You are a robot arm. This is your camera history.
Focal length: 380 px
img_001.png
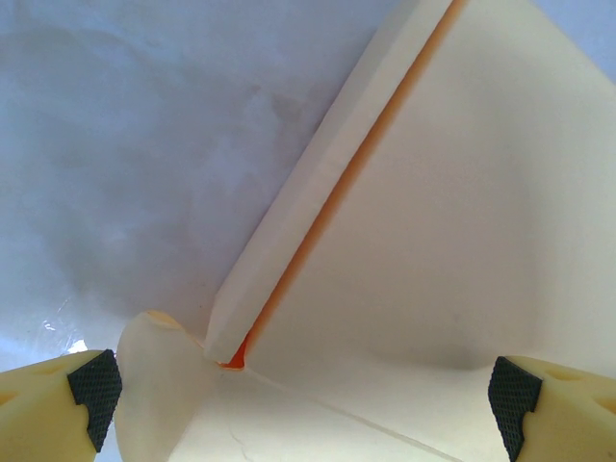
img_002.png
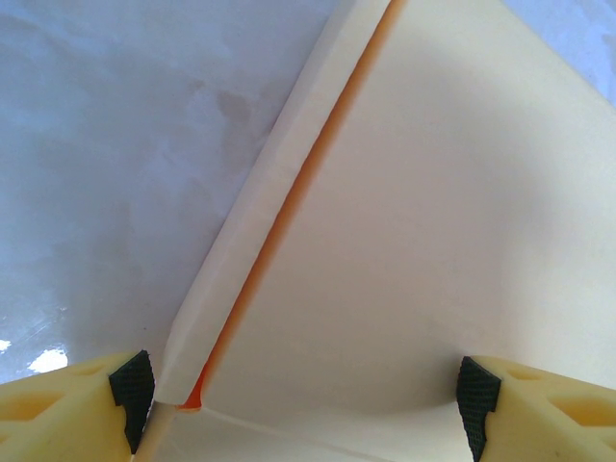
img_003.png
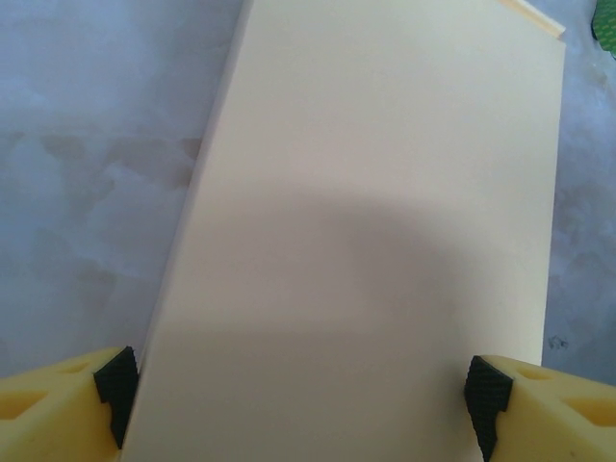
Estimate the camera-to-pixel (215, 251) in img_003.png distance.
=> 87 mm
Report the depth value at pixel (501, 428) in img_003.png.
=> 81 mm
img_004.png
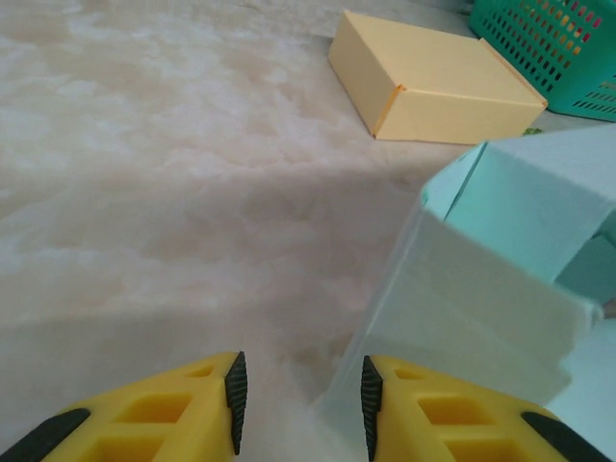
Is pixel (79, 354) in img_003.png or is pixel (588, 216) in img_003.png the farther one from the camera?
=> Pixel (588, 216) in img_003.png
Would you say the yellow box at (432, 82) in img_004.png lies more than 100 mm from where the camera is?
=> Yes
